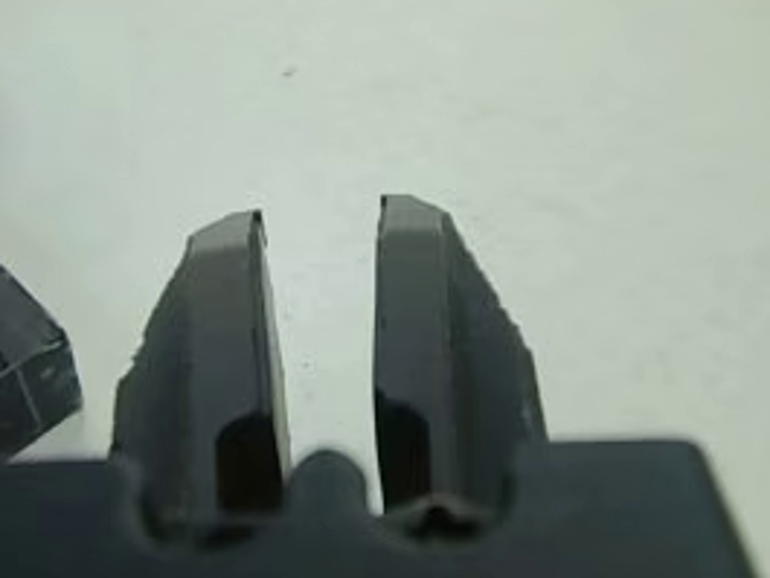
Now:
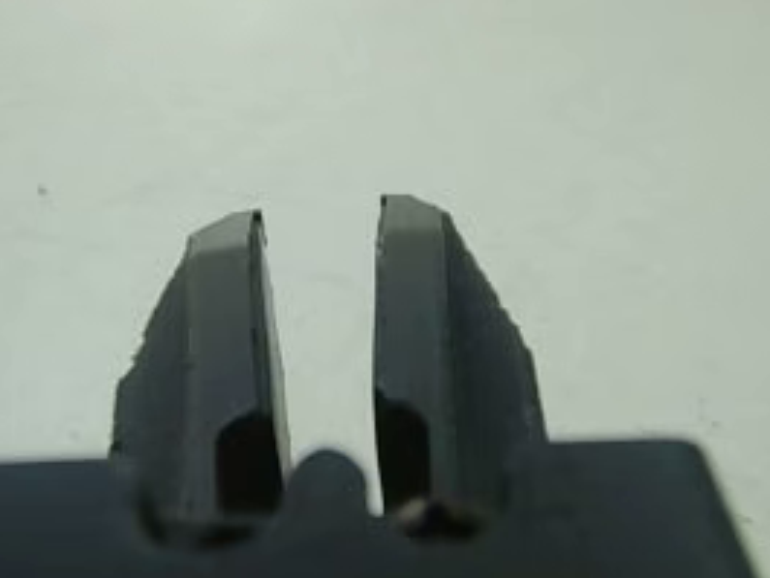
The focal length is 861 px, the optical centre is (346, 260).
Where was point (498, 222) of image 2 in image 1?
[759, 177]
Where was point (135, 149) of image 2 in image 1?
[382, 40]
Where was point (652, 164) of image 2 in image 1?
out of view
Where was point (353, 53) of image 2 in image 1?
out of view
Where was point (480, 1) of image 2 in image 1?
out of view
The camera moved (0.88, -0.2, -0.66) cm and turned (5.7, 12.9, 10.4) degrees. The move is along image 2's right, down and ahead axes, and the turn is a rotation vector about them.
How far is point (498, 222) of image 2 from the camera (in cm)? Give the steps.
Same point in image 1: (759, 177)
Lens distortion: small
With the camera's turn undone = (759, 177) rotated by (-5.7, -12.9, -10.4) degrees = (527, 215)
Shift in x = 527 - 498 = 29 px
Pixels from centre = 527 - 346 = 181 px
Depth = (focal length * move right - pixels from centre * move ahead) / shift = (861 * 0.88 - 181 * (-0.66)) / 29 = (757.68 - (-119.46)) / 29 = 877.14 / 29 = 30.2 cm
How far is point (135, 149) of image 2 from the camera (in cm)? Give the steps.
Same point in image 1: (382, 40)
Lens distortion: small
With the camera's turn undone = (382, 40) rotated by (-5.7, -12.9, -10.4) degrees = (156, 140)
Shift in x = 156 - 135 = 21 px
Pixels from centre = 156 - 346 = -190 px
Depth = (focal length * move right - pixels from centre * move ahead) / shift = (861 * 0.88 - (-190) * (-0.66)) / 21 = (757.68 - 125.4) / 21 = 632.28 / 21 = 30.1 cm
